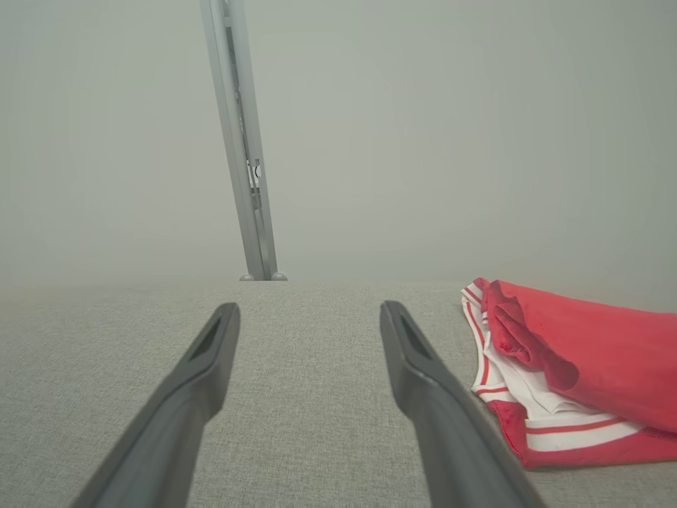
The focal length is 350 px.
I wonder if point (130,390) is further away from the camera than point (8,99).
no

Tell me the distance between the camera and point (328,227). Give it in mm.
~765 millimeters

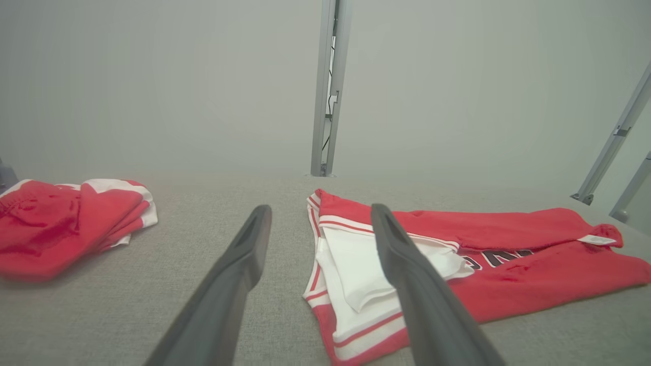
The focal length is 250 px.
I wonder if point (360,336) is further away from the camera than point (119,114).
no

Tell me the distance between the camera and point (70,161). Give it in mm.
~736 millimeters

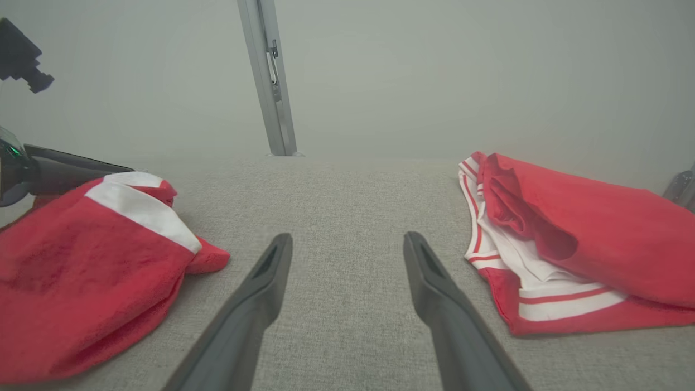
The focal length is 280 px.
I wonder if point (553,186) is further away from the camera than point (125,242).
yes

Tell me the distance between the camera and point (358,201). Give it in mm.
~287 millimeters

